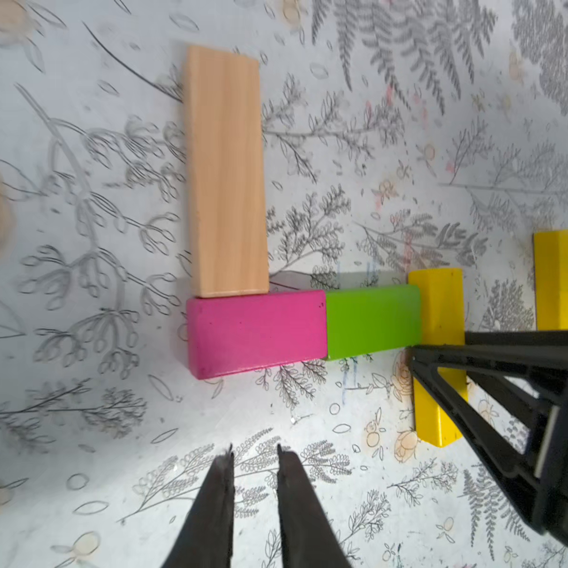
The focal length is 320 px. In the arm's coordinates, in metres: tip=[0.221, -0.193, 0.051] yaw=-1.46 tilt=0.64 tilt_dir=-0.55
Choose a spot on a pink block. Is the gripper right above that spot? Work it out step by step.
Pink block: at (268, 330)
Where the gripper would land: (206, 414)
Offset right in the image ≈ 0.022 m
Offset up in the image ≈ 0.034 m
Image right, in the arm's axes = (cos(yaw), sin(yaw)) = (cos(-1.46), sin(-1.46)) = (0.111, -0.994)
Image up, in the arm's axes = (-sin(yaw), cos(yaw)) = (0.994, 0.111)
Move = offset right · image right + offset up · image up = 0.022 · (0.111, -0.994) + 0.034 · (0.994, 0.111) = (0.036, -0.018) m
Goal = tip + move = (0.221, -0.193) + (0.036, -0.018) = (0.257, -0.211) m
Distance to move = √(0.036² + (-0.018)²) = 0.040 m
Lined up (within 0.02 m)? 0.040 ≥ 0.02, so no
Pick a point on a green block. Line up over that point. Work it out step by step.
Green block: at (372, 316)
Where the gripper would land: (206, 414)
Offset right in the image ≈ 0.079 m
Offset up in the image ≈ 0.038 m
Image right, in the arm's axes = (cos(yaw), sin(yaw)) = (cos(-1.46), sin(-1.46)) = (0.111, -0.994)
Image up, in the arm's axes = (-sin(yaw), cos(yaw)) = (0.994, 0.111)
Move = offset right · image right + offset up · image up = 0.079 · (0.111, -0.994) + 0.038 · (0.994, 0.111) = (0.047, -0.074) m
Goal = tip + move = (0.221, -0.193) + (0.047, -0.074) = (0.268, -0.267) m
Distance to move = √(0.047² + (-0.074)²) = 0.088 m
Lined up to begin with (within 0.02 m)? 0.088 ≥ 0.02, so no
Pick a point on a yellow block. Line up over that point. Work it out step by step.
Yellow block: at (558, 273)
Where the gripper would land: (206, 414)
Offset right in the image ≈ 0.248 m
Offset up in the image ≈ 0.061 m
Image right, in the arm's axes = (cos(yaw), sin(yaw)) = (cos(-1.46), sin(-1.46)) = (0.111, -0.994)
Image up, in the arm's axes = (-sin(yaw), cos(yaw)) = (0.994, 0.111)
Move = offset right · image right + offset up · image up = 0.248 · (0.111, -0.994) + 0.061 · (0.994, 0.111) = (0.088, -0.240) m
Goal = tip + move = (0.221, -0.193) + (0.088, -0.240) = (0.309, -0.433) m
Distance to move = √(0.088² + (-0.240)²) = 0.256 m
Lined up to begin with (within 0.02 m)? 0.256 ≥ 0.02, so no
